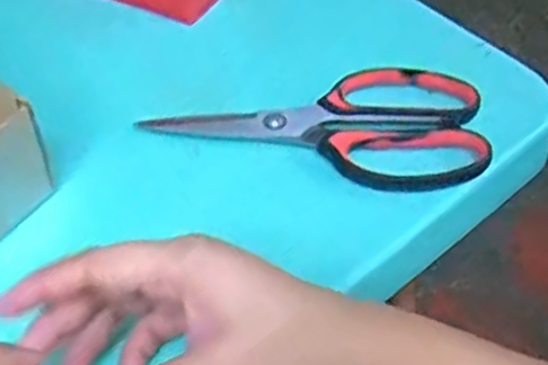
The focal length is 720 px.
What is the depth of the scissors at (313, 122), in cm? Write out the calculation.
Edge pixels: (139, 129), (465, 129)
Real size parallel to the image plane ≈ 20.2 cm
Size in the image = 465 − 139 = 326 px
Depth = focal length × real size ÷ size in the image = 720 × 20.2 ÷ 326 = 44.6 cm
